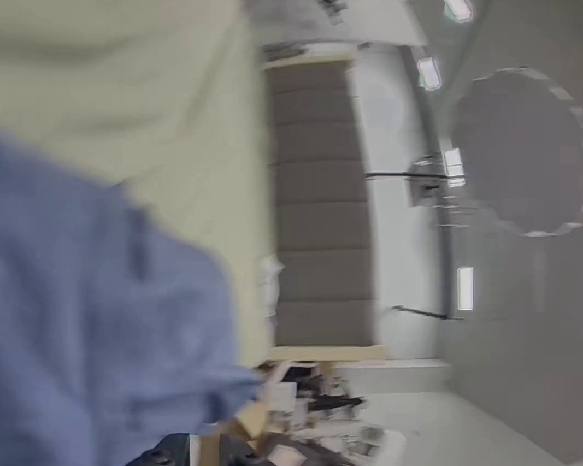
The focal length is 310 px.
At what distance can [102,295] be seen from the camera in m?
0.140

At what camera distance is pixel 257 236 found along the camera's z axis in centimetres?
72.9

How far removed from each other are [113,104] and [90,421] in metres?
0.190

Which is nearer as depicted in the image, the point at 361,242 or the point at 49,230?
the point at 49,230

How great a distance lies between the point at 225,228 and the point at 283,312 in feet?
2.031

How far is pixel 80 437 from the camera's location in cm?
10.1

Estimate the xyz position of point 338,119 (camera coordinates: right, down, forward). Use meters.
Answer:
(0.191, -0.430, 1.156)

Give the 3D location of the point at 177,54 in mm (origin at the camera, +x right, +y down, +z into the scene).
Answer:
(-103, -193, 283)

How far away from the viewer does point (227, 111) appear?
504 mm

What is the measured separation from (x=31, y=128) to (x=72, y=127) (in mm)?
30

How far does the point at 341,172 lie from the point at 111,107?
0.989m

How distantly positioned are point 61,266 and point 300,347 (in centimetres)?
93.9

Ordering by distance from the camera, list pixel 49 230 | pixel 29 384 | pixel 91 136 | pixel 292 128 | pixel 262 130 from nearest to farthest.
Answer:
pixel 29 384 < pixel 49 230 < pixel 91 136 < pixel 262 130 < pixel 292 128

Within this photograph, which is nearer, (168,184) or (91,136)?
(91,136)

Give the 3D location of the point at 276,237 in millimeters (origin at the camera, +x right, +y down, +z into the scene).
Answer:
(-51, 14, 1058)

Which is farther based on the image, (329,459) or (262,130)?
(262,130)

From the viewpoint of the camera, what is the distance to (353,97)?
1.194 meters

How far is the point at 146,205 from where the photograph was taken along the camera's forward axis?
0.205 m

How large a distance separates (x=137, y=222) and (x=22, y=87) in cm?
11.0

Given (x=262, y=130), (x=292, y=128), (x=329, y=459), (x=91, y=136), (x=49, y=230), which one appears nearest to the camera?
(x=49, y=230)

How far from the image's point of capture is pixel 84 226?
133mm

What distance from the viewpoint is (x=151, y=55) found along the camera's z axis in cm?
22.2

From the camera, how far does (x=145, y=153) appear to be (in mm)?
209
